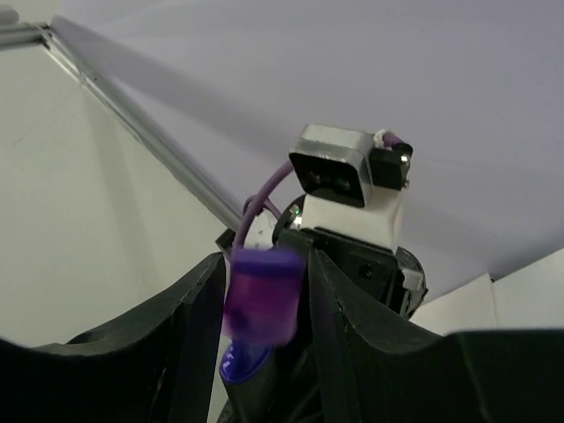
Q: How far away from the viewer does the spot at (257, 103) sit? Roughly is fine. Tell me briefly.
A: Approximately 27 inches.
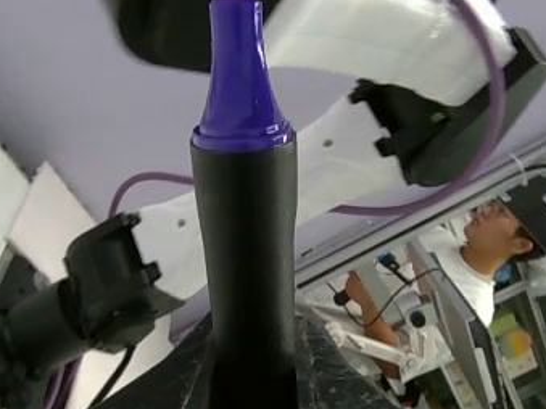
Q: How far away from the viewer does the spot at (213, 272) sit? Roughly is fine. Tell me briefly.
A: Approximately 4 inches.
